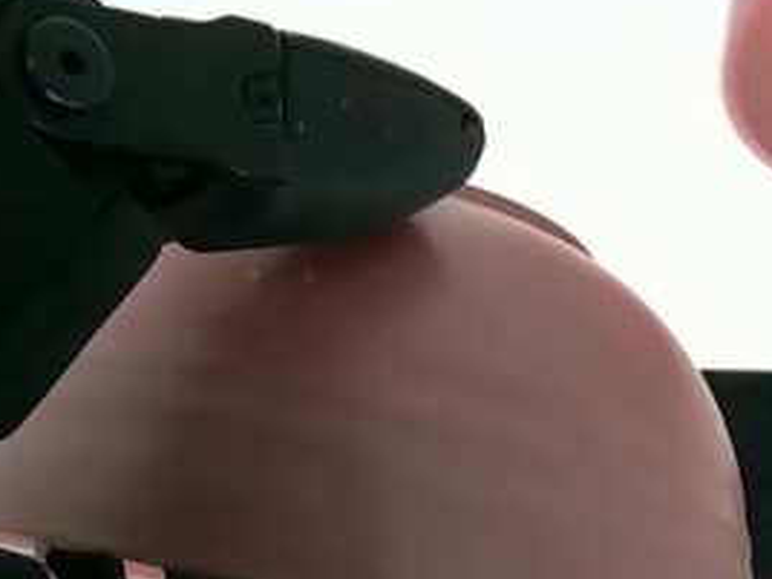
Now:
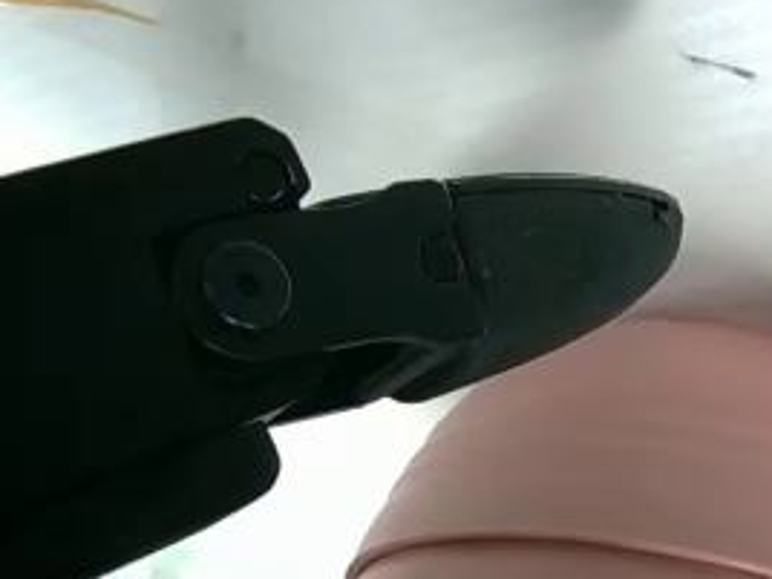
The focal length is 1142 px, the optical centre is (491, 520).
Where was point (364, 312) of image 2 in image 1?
moved
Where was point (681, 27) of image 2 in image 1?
out of view
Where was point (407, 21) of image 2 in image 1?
out of view
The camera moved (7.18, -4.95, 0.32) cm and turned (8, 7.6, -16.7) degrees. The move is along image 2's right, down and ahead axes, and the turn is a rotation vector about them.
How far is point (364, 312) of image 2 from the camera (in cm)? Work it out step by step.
Match in image 1: it moved, so can't triangulate
Depth ≈ 10.9 cm
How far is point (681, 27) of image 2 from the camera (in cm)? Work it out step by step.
Match in image 1: out of view, so can't triangulate
Depth ≈ 15.3 cm
